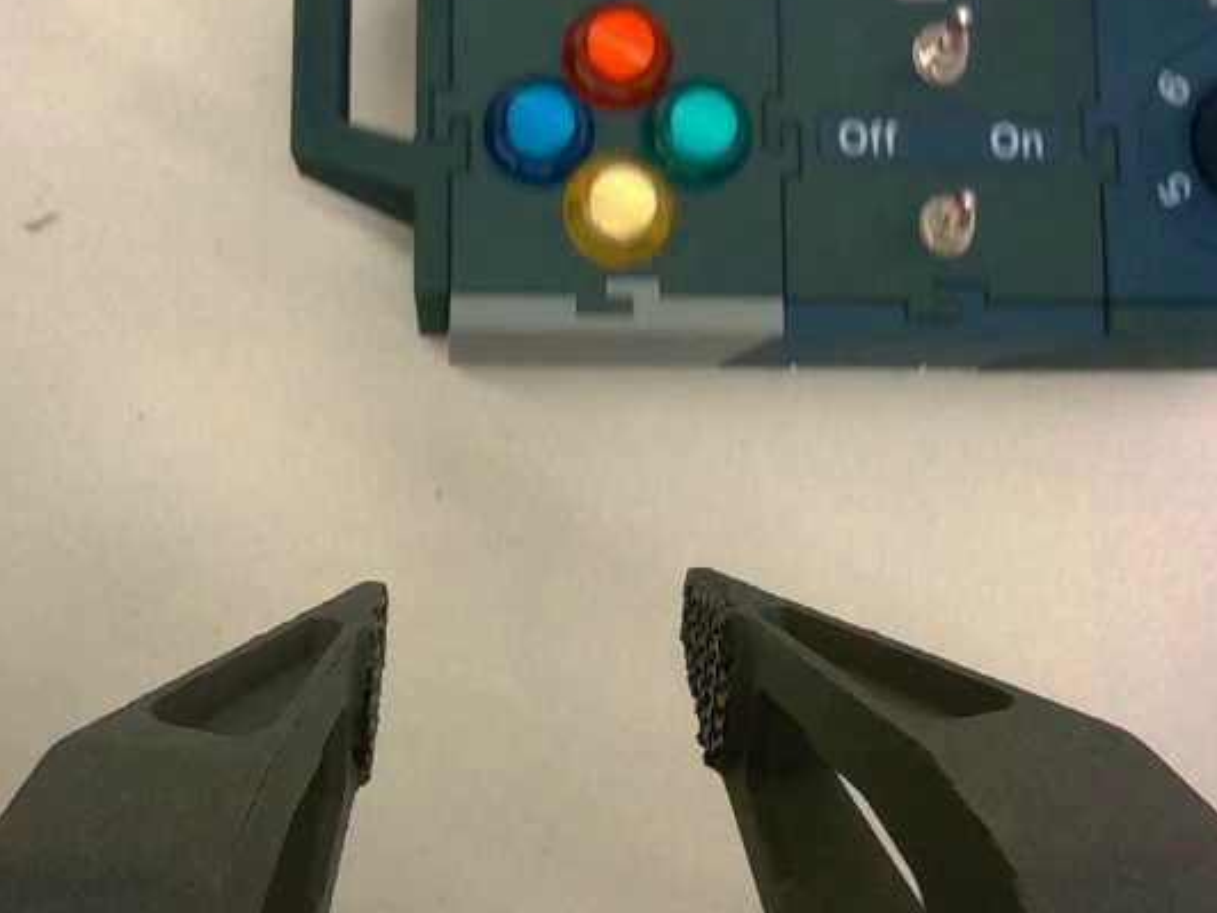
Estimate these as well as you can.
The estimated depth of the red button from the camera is 28 centimetres.
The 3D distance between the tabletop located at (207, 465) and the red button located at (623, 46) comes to 21 centimetres.
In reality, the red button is 3 centimetres wide.
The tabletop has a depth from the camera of 36 centimetres.
